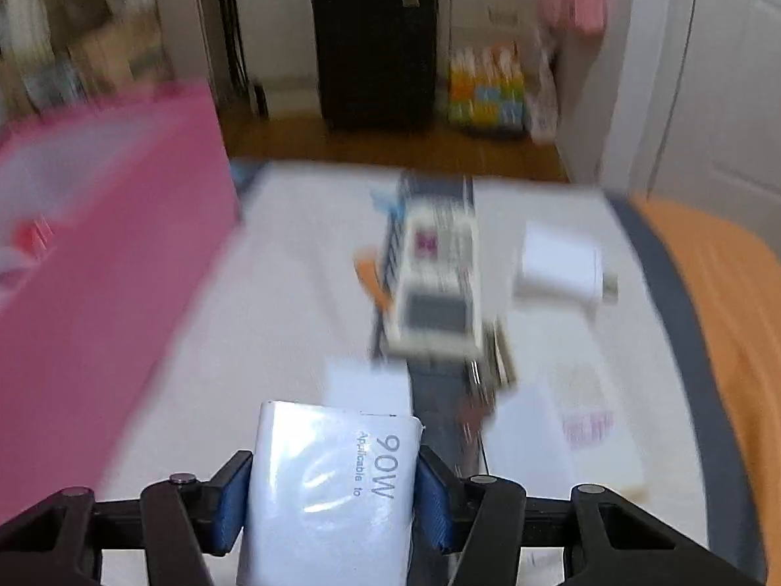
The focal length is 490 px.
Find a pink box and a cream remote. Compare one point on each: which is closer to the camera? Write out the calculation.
Pink box: pixel (130, 179), depth: about 22.2 cm
Cream remote: pixel (433, 319), depth: about 26.7 cm
Depths: 22.2 < 26.7
Answer: pink box
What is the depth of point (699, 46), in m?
0.699
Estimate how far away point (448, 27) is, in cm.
132.4
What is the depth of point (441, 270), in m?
0.293
